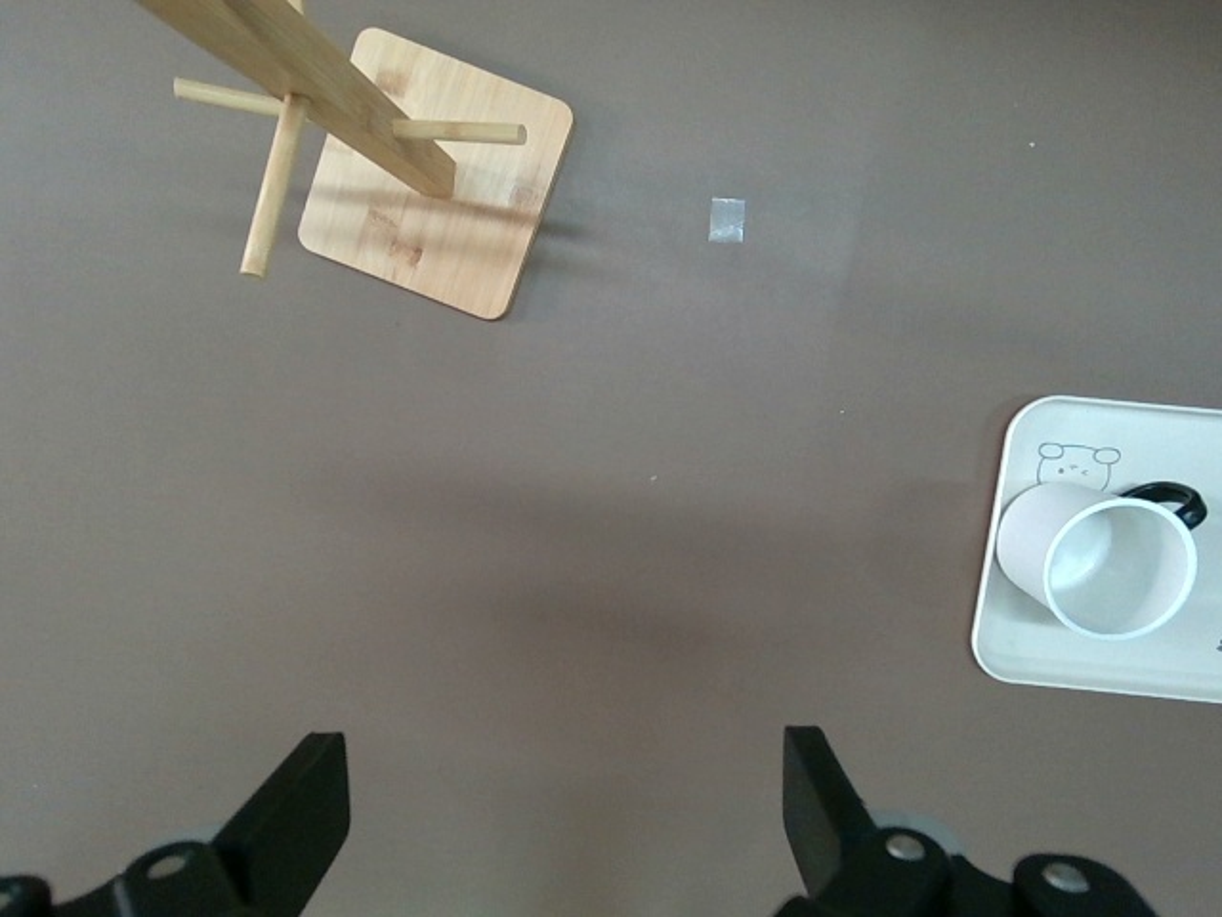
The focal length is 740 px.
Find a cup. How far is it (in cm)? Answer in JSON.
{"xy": [1104, 562], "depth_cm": 55.0}
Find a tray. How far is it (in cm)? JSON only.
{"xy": [1110, 447], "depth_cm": 53.9}
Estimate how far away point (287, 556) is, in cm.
57.7
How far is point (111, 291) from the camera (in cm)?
55.1
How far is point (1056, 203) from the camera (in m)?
0.515
